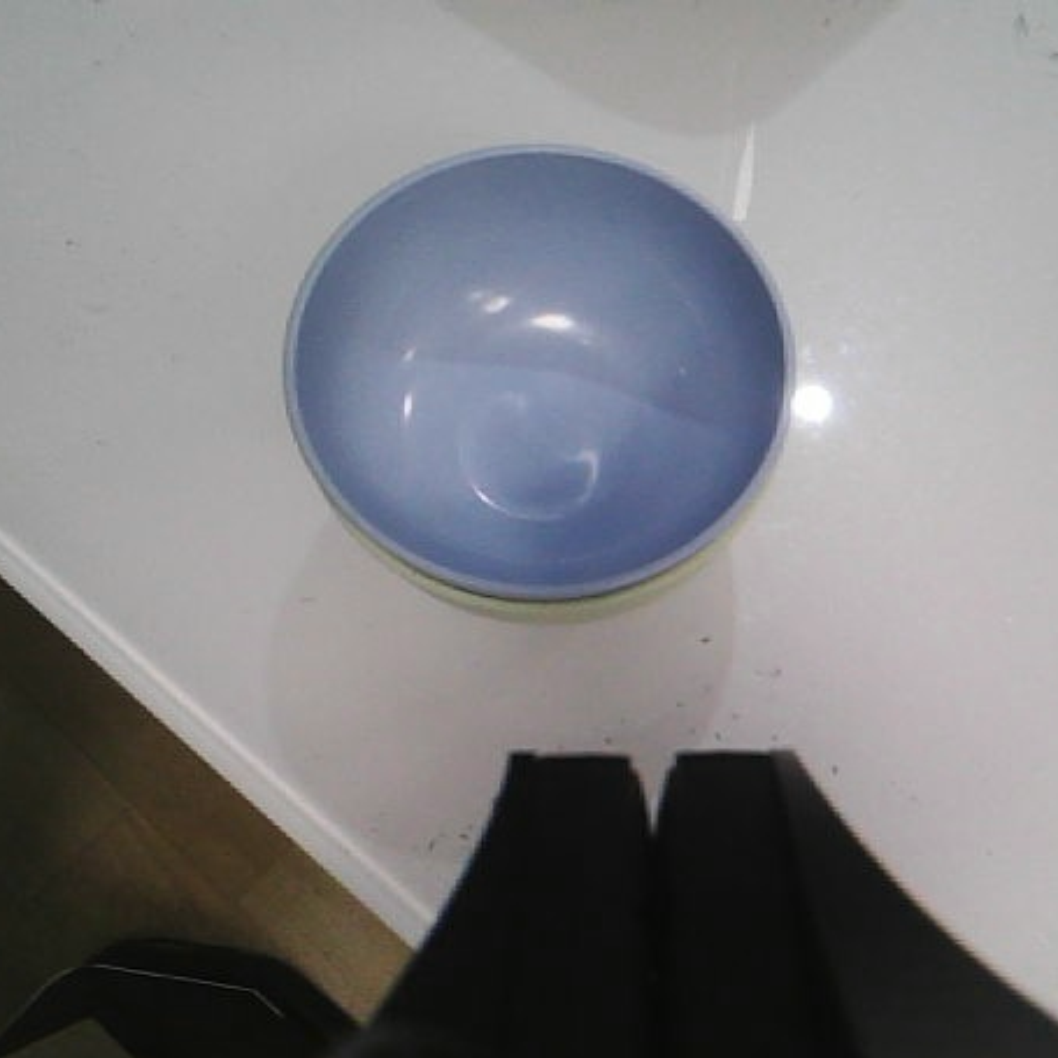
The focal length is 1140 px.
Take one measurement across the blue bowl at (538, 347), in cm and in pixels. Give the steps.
True span ≈ 13.3 cm
Edge pixels: (287, 374), (791, 374)
Span in the image = 791 - 287 = 504 px
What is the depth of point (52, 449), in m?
0.370
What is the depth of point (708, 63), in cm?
45.4
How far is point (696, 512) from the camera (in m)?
0.321
